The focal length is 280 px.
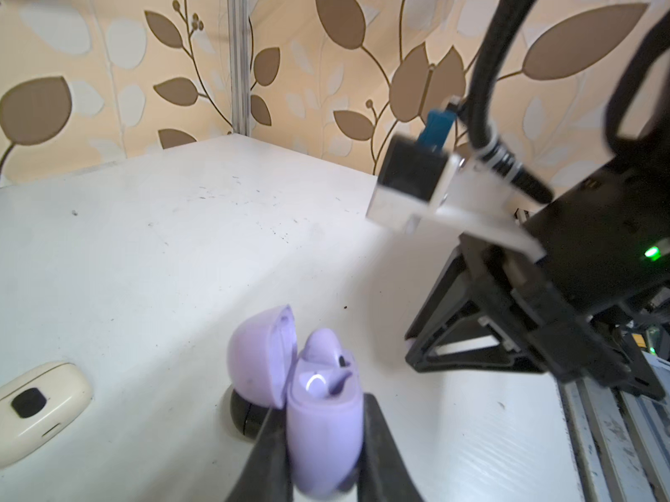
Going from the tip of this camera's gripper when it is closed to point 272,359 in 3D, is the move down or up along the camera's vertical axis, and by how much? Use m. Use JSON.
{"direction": "up", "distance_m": 0.023}

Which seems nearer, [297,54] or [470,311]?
[470,311]

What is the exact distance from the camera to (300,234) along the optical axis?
398 mm

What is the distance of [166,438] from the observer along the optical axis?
179 mm

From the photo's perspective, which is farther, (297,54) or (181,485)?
(297,54)

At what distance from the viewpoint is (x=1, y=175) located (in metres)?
0.397

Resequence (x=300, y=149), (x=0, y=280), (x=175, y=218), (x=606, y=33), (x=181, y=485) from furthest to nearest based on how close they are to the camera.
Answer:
(x=300, y=149), (x=606, y=33), (x=175, y=218), (x=0, y=280), (x=181, y=485)

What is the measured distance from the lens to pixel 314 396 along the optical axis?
0.074m

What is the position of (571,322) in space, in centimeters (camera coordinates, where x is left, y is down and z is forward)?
(-10.2, 2.9, 12.5)

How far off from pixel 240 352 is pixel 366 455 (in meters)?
0.041

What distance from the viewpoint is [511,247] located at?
0.150m

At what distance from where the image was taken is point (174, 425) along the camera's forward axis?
0.607 feet

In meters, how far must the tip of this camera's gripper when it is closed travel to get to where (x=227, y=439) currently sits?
0.131

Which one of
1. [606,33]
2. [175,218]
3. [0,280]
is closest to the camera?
[0,280]

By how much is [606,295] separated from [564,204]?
0.046 meters

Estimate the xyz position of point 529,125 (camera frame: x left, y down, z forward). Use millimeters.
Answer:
(-369, -225, 547)

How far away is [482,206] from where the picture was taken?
0.526ft

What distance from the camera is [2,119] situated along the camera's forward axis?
38.2cm

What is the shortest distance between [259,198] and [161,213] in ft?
0.481

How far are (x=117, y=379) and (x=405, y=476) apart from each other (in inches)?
8.99

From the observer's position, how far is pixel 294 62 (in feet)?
2.231

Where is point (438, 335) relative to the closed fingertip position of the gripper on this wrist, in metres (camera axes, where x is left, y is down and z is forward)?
(-0.070, 0.000, 0.090)

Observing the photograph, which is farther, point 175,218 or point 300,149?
point 300,149

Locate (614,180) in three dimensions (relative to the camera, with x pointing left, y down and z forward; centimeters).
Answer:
(-13.4, -3.2, 13.9)

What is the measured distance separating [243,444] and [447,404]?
0.519 ft

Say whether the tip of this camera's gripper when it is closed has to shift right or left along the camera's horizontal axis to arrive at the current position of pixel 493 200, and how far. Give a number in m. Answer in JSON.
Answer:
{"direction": "right", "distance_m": 0.093}

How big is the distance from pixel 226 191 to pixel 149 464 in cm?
38.1
